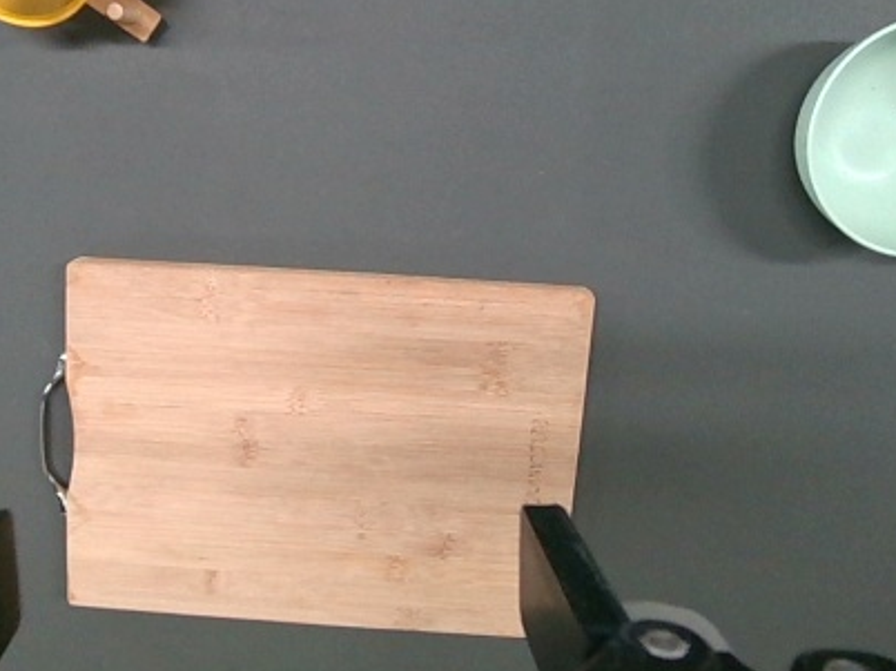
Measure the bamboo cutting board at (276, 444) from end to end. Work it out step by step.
Physical size ≈ 32.6 cm
Opposite edges: (75, 432), (576, 463)
Size in the image = √((576 - 75)² + (463 - 432)²) = 502 px
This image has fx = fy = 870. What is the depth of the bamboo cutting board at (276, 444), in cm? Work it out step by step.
Distance = focal length × physical size / size in the image = 870 × 32.6 / 502 = 56.5 cm
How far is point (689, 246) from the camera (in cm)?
54.3
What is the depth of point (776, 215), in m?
0.538
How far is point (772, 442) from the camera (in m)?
0.561
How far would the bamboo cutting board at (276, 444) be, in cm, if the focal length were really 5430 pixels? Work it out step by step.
Distance = focal length × physical size / size in the image = 5430 × 32.6 / 502 = 352.6 cm
